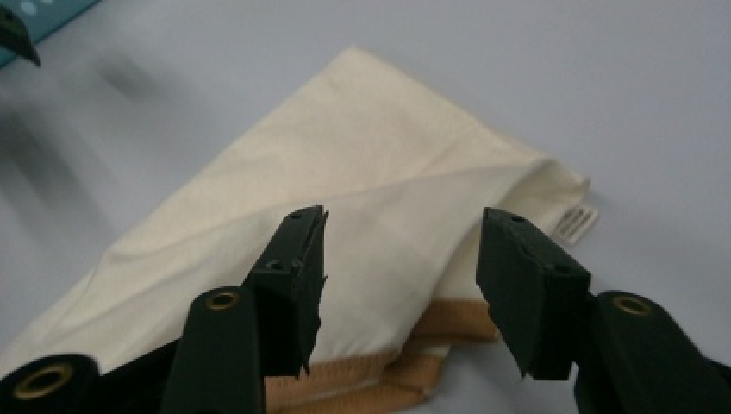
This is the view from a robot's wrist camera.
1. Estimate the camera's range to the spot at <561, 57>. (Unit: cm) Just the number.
19.3
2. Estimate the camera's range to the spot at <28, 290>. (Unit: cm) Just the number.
19.2
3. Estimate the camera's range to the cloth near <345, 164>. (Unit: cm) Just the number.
18.7
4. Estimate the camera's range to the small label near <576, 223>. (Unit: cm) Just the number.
15.1
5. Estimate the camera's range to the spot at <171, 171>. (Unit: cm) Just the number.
21.0
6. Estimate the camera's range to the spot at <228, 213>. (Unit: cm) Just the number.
18.5
